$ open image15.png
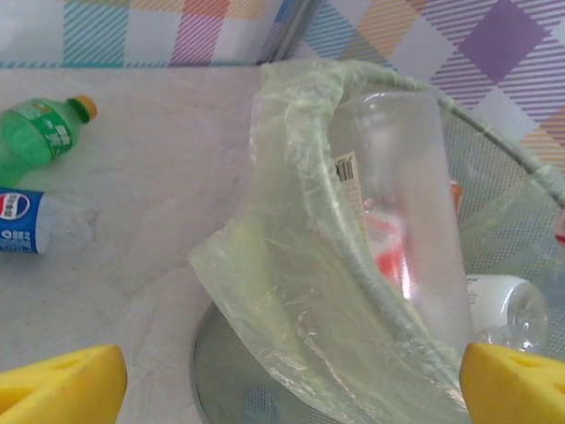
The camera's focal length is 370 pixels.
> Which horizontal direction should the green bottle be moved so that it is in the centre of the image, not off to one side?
right
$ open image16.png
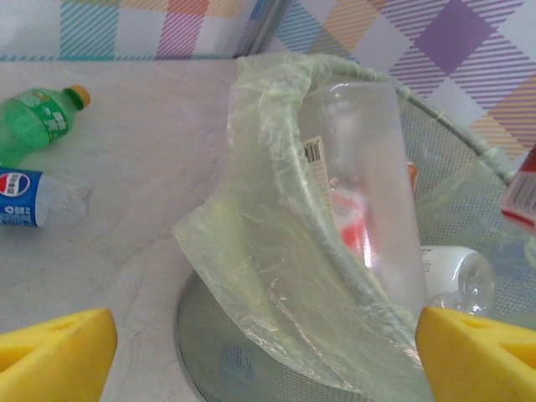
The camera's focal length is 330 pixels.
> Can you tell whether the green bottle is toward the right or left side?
left
